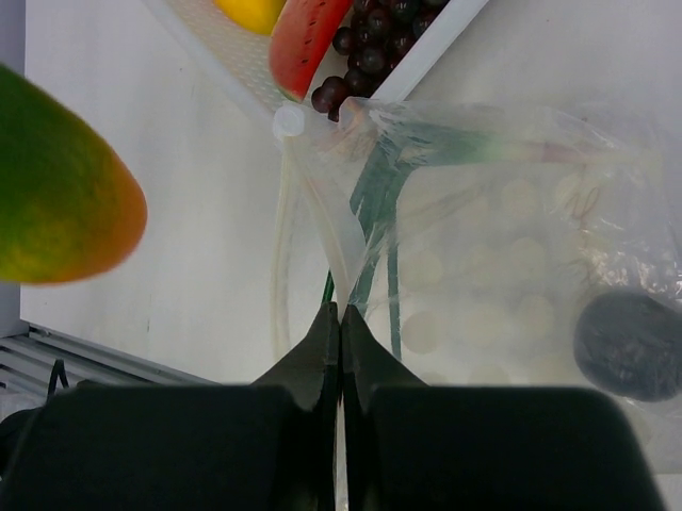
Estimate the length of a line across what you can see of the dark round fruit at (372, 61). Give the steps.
True size ≈ 1.9 cm
Edges: (372, 46), (372, 73)
Size in pixels = 73 − 46 = 27 px
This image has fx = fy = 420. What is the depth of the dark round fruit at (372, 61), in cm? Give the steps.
Distance from the camera = focal length × true size ÷ size in pixels = 420 × 1.9 ÷ 27 = 29.6 cm
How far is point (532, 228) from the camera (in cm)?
29.8
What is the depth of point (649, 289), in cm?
27.4
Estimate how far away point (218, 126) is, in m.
0.438
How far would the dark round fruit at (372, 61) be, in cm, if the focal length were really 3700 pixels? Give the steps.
Distance from the camera = focal length × true size ÷ size in pixels = 3700 × 1.9 ÷ 27 = 260.4 cm
